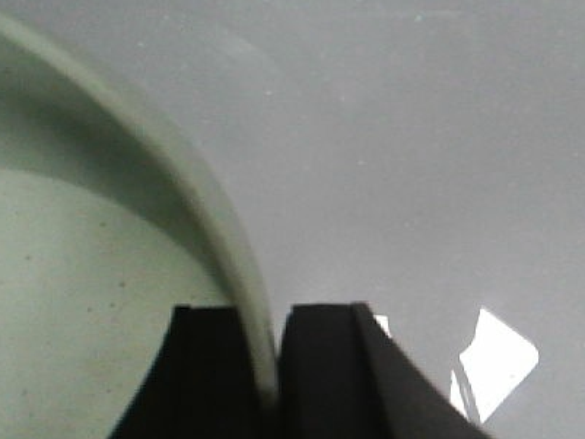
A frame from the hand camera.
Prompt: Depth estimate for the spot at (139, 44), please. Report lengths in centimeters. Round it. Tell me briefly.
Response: It's 16 centimetres away.

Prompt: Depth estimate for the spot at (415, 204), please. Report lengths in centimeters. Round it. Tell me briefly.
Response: It's 16 centimetres away.

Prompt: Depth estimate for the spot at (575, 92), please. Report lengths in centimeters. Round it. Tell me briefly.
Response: It's 15 centimetres away.

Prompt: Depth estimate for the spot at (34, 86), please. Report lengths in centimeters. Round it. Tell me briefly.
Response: It's 14 centimetres away.

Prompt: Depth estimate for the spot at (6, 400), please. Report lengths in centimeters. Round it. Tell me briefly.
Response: It's 15 centimetres away.

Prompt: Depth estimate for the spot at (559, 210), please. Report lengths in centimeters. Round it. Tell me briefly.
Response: It's 16 centimetres away.

